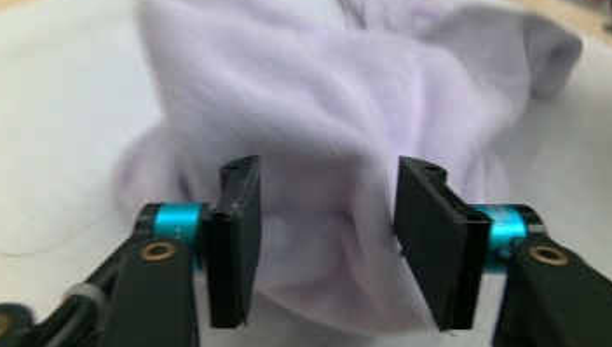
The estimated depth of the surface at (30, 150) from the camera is 218 mm.
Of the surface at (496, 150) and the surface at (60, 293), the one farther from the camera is the surface at (496, 150).
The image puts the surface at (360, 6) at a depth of 343 mm.
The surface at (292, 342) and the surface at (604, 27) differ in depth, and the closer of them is the surface at (292, 342).
